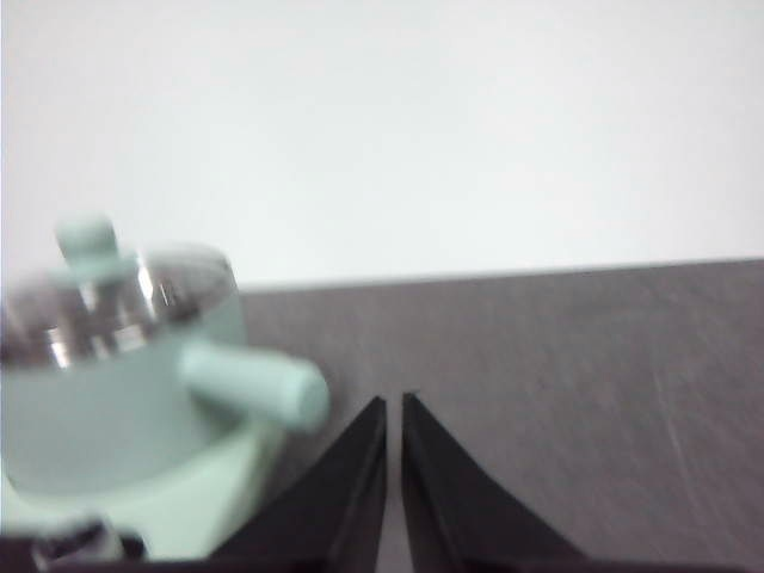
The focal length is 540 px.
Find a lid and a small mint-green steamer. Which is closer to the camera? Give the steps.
Lid: pixel (102, 307), depth ≈ 34.8 cm
Small mint-green steamer: pixel (131, 370), depth ≈ 28.3 cm
Compare the depths: 28.3 < 34.8
Closer: small mint-green steamer
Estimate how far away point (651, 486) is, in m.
0.337
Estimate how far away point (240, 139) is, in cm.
70.4
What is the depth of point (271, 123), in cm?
69.3
